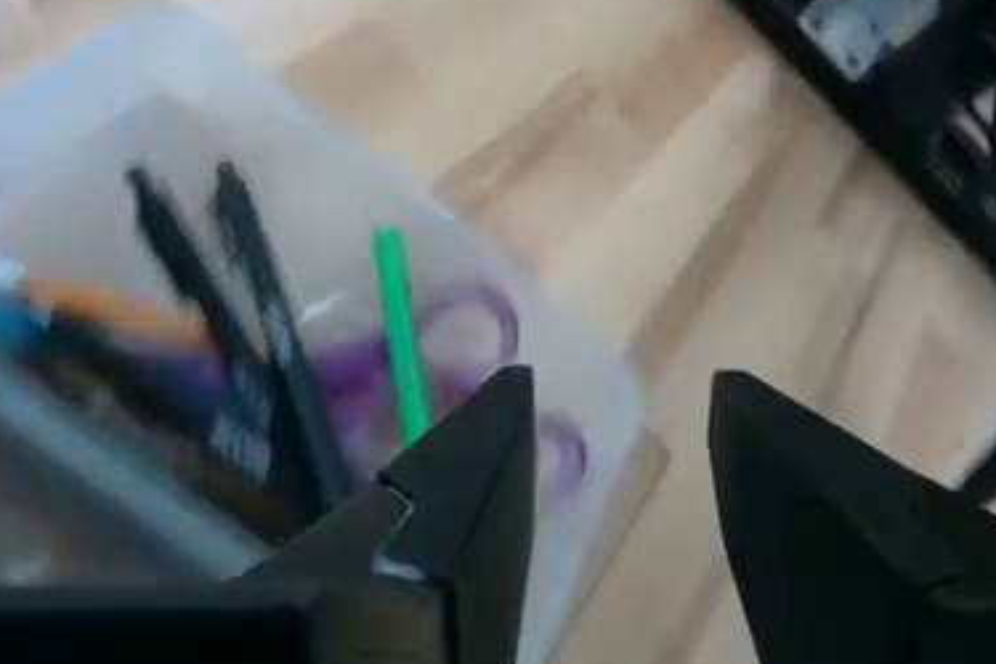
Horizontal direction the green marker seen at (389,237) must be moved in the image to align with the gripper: right.
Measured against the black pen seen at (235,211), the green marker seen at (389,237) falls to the right in the image.
